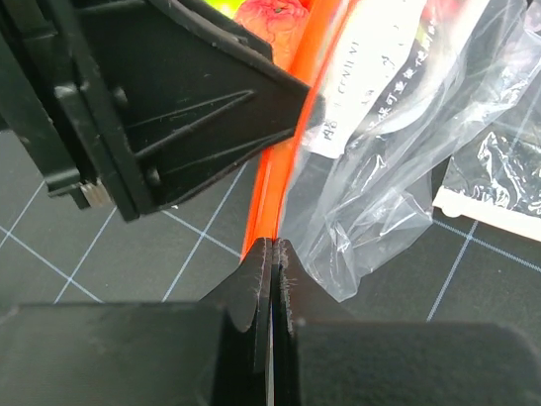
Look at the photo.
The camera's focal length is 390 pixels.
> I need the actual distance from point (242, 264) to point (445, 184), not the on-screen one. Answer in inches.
10.5 inches
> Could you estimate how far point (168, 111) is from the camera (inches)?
4.8 inches
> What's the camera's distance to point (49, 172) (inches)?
4.6 inches
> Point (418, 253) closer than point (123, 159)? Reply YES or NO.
NO
